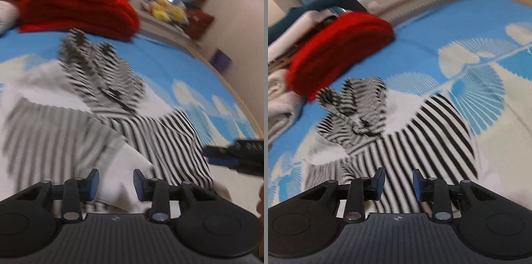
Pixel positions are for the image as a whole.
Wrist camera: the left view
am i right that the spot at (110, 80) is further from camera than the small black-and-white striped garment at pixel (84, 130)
Yep.

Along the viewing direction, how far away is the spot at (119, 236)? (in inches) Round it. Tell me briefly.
Around 2 in.

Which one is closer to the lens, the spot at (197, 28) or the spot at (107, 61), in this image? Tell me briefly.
The spot at (107, 61) is closer to the camera.

